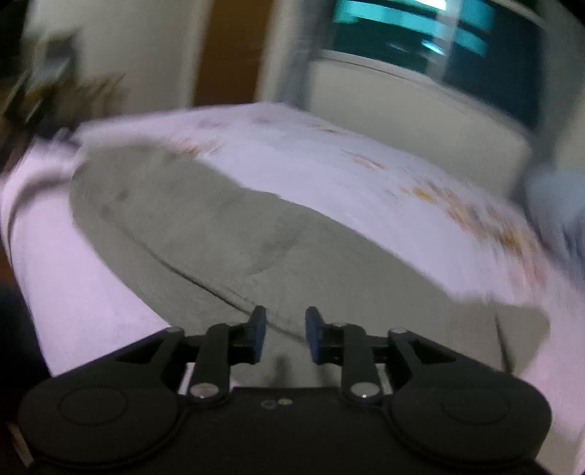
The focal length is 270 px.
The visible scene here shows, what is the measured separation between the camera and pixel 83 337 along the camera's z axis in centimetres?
17.2

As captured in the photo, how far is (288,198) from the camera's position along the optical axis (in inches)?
18.34

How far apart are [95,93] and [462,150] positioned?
8.918ft

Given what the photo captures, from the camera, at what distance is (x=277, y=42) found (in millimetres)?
1659

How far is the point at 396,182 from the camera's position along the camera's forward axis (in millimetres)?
678

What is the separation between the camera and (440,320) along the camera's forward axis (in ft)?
0.827

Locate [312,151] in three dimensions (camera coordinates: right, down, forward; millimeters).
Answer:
(67, -284, 749)

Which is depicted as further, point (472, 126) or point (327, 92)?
point (327, 92)

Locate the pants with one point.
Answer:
(226, 234)

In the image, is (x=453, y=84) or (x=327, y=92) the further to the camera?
(x=327, y=92)

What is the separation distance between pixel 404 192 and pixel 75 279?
2.211 feet

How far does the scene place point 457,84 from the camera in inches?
50.83

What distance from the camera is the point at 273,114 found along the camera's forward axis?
1175 mm

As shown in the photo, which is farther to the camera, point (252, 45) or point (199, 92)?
point (199, 92)

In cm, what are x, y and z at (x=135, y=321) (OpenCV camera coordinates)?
(-13.3, 6.2, 20.1)

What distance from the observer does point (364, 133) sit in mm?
1705

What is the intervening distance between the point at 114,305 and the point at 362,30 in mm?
2155

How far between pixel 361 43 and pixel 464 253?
182.1 centimetres
